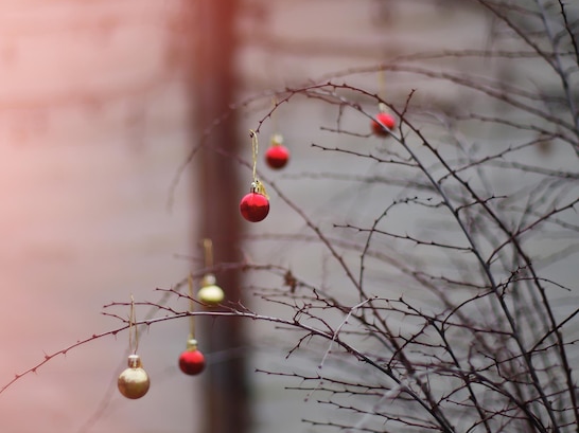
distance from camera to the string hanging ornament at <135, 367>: 97.4 centimeters
